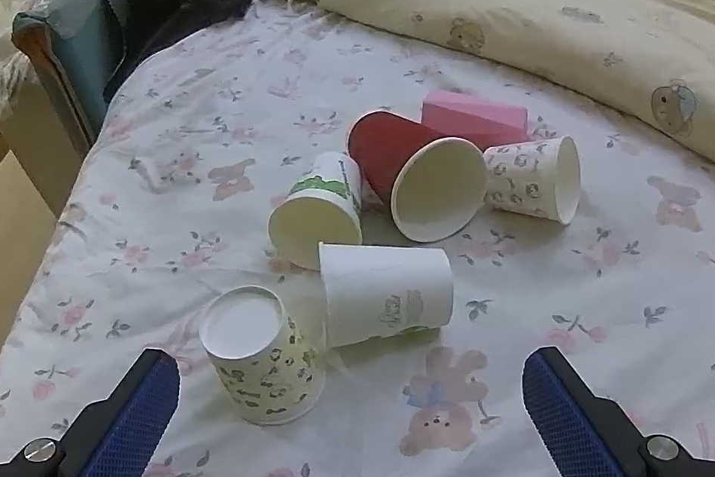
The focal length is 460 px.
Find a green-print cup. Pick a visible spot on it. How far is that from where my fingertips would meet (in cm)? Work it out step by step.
Where the fingertips would meet: at (354, 353), depth ≈ 12.9 cm
Green-print cup: at (320, 209), depth ≈ 33.2 cm
Forward = object depth − fingertip depth = 33.2 − 12.9 = 20.3 cm
Right of the fingertips ≈ -2.2 cm
Down from the fingertips ≈ -4.8 cm
Straight-line distance = √(forward² + right² + down²) = √(20.3² + (-2.2)² + (-4.8)²) = 21.0 cm
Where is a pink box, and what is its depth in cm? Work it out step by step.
Location: (454, 114)
Edge pixels: (422, 110), (527, 133)
Size in the image = √((527 − 422)² + (133 − 110)²) = 107 px
Actual size ≈ 9.9 cm
Distance from the camera = focal length × actual size ÷ size in the image = 460 × 9.9 ÷ 107 = 42.6 cm
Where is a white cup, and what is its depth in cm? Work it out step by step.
Location: (378, 291)
Edge pixels: (325, 295), (452, 284)
Size in the image = √((452 − 325)² + (295 − 284)²) = 127 px
Actual size ≈ 7.9 cm
Distance from the camera = focal length × actual size ÷ size in the image = 460 × 7.9 ÷ 127 = 28.6 cm
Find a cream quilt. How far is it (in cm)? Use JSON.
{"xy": [684, 22], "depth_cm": 44.1}
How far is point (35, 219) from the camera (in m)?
1.349
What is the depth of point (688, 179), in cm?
34.1
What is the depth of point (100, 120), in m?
0.638
